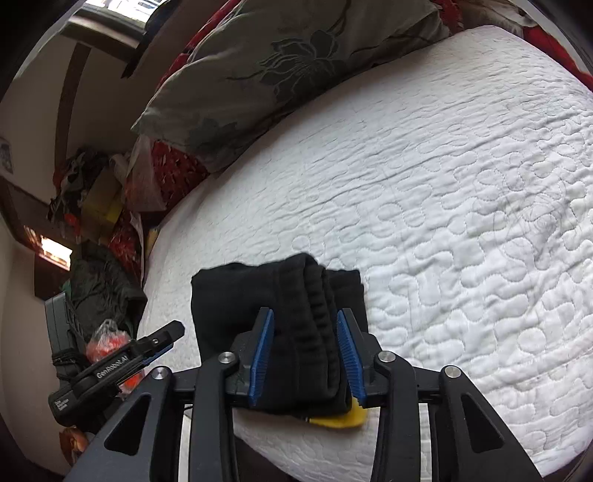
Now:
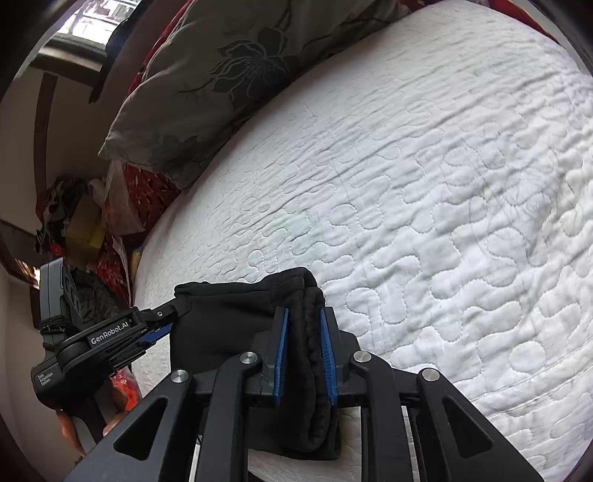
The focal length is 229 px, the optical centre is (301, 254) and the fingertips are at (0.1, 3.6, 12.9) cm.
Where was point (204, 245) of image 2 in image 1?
[243, 226]
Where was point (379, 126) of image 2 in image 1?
[424, 141]
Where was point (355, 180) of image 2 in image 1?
[401, 184]
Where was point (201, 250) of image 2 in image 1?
[239, 232]
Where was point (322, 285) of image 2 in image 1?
[367, 270]
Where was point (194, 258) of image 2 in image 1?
[229, 239]
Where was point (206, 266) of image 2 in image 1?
[244, 246]
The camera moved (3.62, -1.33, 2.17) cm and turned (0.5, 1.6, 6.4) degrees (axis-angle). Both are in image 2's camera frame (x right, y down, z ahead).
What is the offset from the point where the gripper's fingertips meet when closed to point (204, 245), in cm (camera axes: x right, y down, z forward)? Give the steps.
Same point in image 1: (243, 226)
Lens distortion: too large to triangulate
Estimated depth ≈ 29.3 cm
Right of the camera ≈ -13.4 cm
Down from the camera ≈ -1.3 cm
From the fingertips = (right, down, depth) − fingertips = (-13.4, -1.3, 29.3) − (0.1, 3.6, 12.9) = (-13.5, -4.9, 16.4) cm
Between the fingers? no
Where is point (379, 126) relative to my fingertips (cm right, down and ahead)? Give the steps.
Same point in image 1: (424, 141)
Lens distortion: too large to triangulate
Estimated depth ≈ 16.3 cm
Right of the camera ≈ 6.6 cm
Down from the camera ≈ -10.9 cm
From the fingertips = (right, down, depth) − fingertips = (6.6, -10.9, 16.3) − (0.1, 3.6, 12.9) = (6.5, -14.5, 3.4) cm
Between the fingers? no
